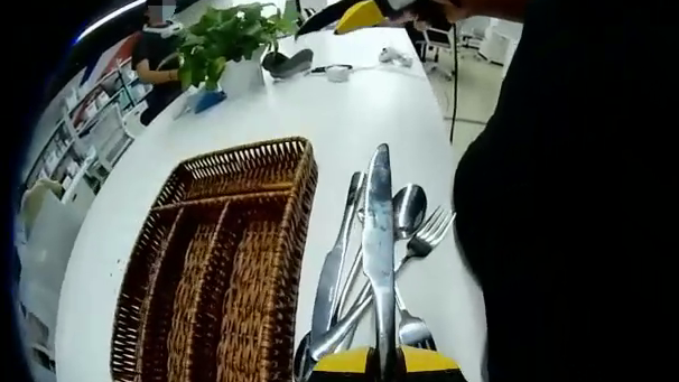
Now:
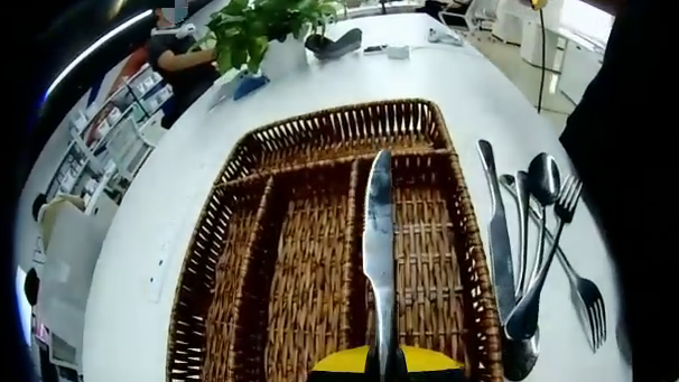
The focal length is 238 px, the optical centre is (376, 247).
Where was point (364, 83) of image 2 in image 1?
[292, 108]
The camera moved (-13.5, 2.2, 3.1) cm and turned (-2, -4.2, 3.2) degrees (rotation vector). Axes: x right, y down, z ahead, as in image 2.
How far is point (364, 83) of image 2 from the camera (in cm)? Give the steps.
In image 1: (292, 108)
Lens distortion: too large to triangulate
Depth ≈ 37.2 cm
